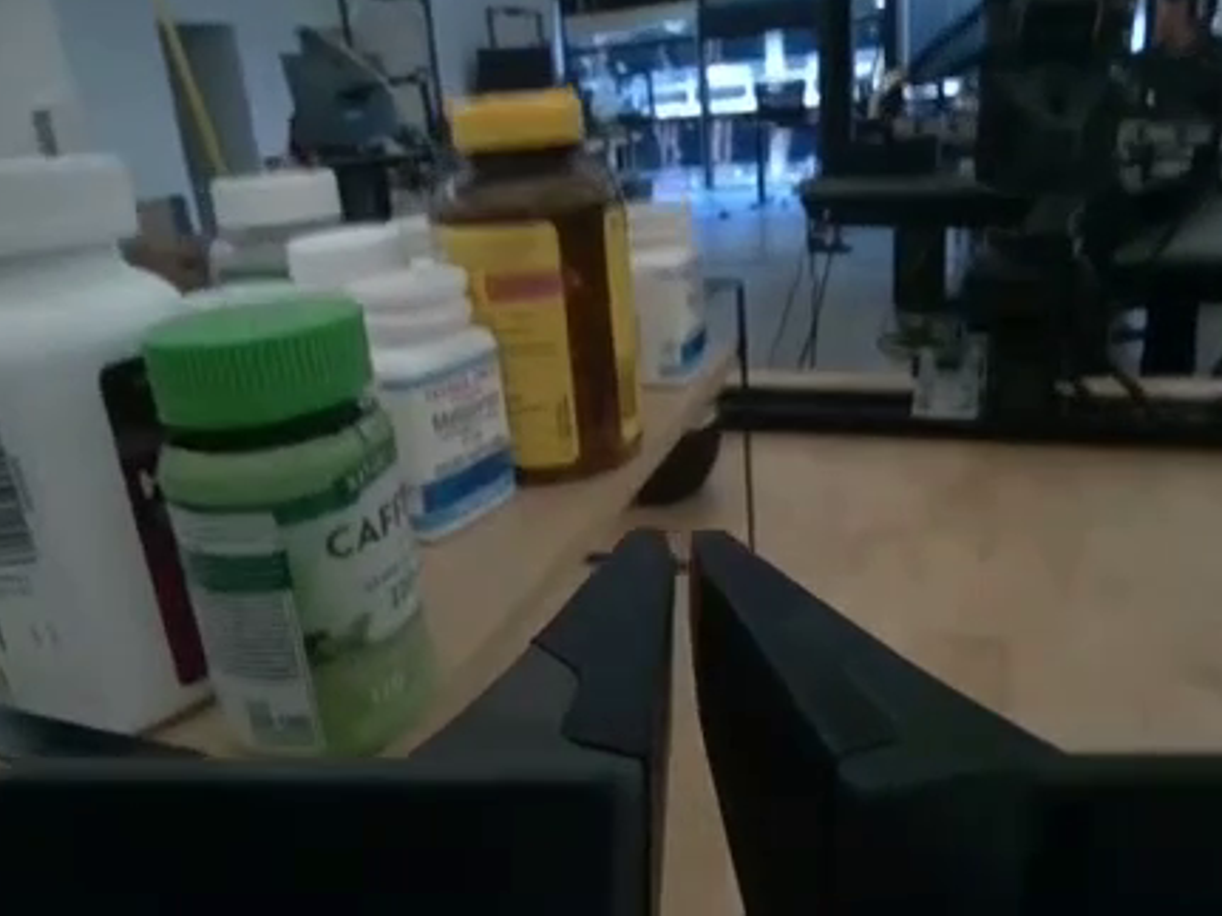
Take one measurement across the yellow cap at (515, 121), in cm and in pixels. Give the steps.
Actual size ≈ 4.3 cm
Edges: (451, 128), (578, 116)
Apparent size = √((578 − 451)² + (128 − 116)²) = 128 px
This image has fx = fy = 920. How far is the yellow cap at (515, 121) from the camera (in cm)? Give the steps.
Distance from the camera = focal length × actual size ÷ apparent size = 920 × 4.3 ÷ 128 = 30.9 cm
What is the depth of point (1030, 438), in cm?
71.2
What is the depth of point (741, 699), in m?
0.081
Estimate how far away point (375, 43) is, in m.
4.999
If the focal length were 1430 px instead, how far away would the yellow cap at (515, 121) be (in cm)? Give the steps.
Distance from the camera = focal length × actual size ÷ apparent size = 1430 × 4.3 ÷ 128 = 48.0 cm
